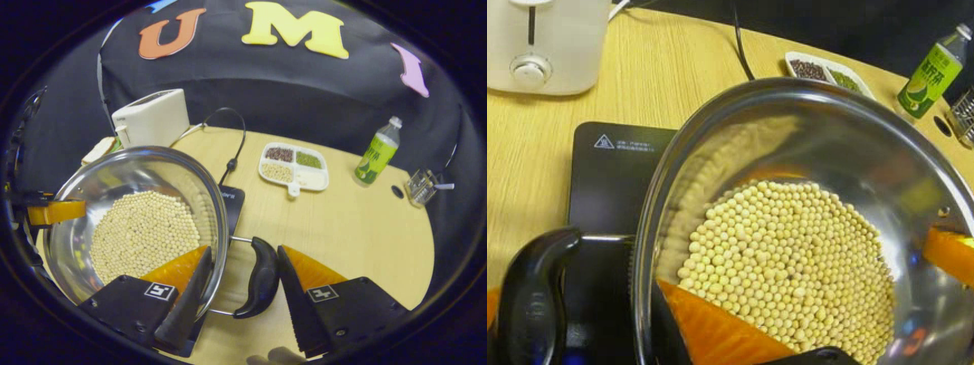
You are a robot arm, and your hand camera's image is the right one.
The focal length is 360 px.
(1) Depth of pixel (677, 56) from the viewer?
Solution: 38.9cm, roughly.
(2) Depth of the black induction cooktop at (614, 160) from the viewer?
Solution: 21.5cm, roughly.
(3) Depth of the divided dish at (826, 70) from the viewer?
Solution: 50.2cm, roughly.
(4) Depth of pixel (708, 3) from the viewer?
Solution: 51.7cm, roughly.
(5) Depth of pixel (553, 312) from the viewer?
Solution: 9.7cm, roughly.
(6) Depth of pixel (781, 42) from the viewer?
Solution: 52.2cm, roughly.
